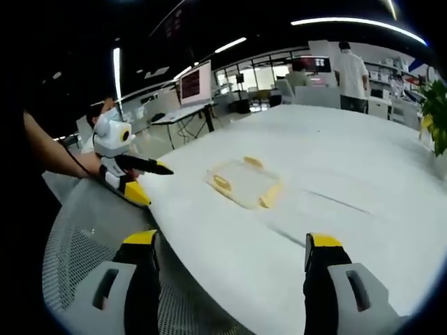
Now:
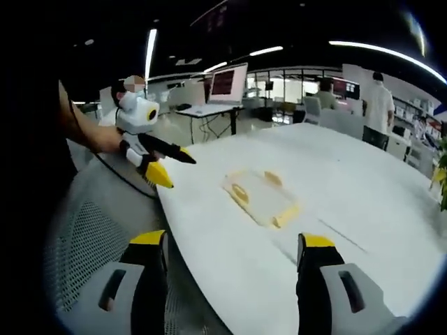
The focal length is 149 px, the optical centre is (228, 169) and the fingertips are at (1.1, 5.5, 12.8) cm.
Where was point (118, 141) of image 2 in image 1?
[98, 165]
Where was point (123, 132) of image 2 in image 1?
[101, 157]
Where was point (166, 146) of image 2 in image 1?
[143, 163]
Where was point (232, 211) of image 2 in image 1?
[217, 202]
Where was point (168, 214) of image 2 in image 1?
[157, 218]
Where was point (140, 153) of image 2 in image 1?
[117, 176]
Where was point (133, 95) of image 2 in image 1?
[105, 120]
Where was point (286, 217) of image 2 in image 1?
[272, 195]
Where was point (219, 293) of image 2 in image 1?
[219, 283]
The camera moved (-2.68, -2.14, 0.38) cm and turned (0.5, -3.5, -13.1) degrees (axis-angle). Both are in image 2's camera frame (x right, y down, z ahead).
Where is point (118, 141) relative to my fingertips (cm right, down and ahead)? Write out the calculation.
In image 1: (98, 165)
Lens distortion: too large to triangulate
Estimated depth ≈ 21.3 cm
Right of the camera ≈ -20.1 cm
Down from the camera ≈ -5.2 cm
From the fingertips = (right, down, depth) - fingertips = (-20.1, -5.2, 21.3) - (1.1, 5.5, 12.8) = (-21.2, -10.7, 8.5) cm
Between the fingers? no
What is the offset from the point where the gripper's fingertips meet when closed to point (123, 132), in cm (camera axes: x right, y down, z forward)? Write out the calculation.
In image 1: (101, 157)
Lens distortion: too large to triangulate
Estimated depth ≈ 22.1 cm
Right of the camera ≈ -19.7 cm
Down from the camera ≈ -6.9 cm
From the fingertips = (right, down, depth) - fingertips = (-19.7, -6.9, 22.1) - (1.1, 5.5, 12.8) = (-20.8, -12.4, 9.3) cm
Between the fingers? no
